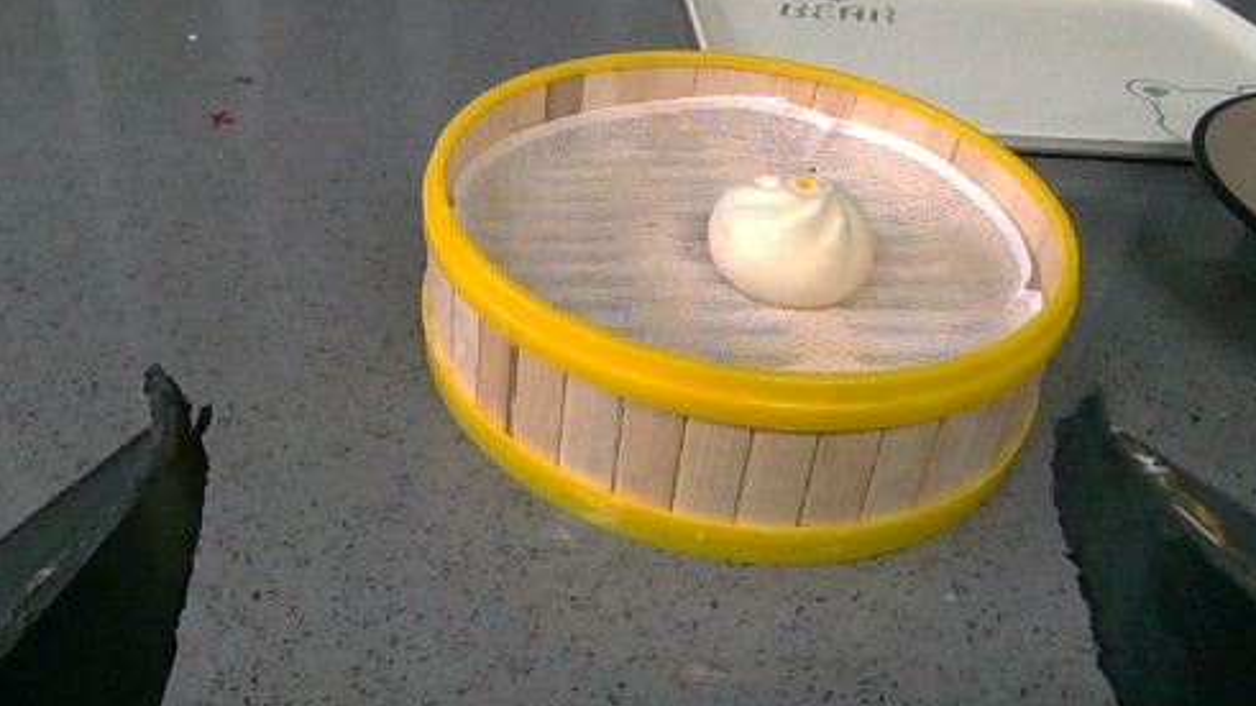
Operator: What gripper opening do I need for the cream-white bun seen at (x=791, y=239)?
Robot: Roughly 2.2 in
Operator: I'm trying to tell which is farther from the camera, the round yellow-rimmed wooden steamer basket seen at (x=735, y=479) or the cream-white bun seen at (x=791, y=239).
Robot: The cream-white bun
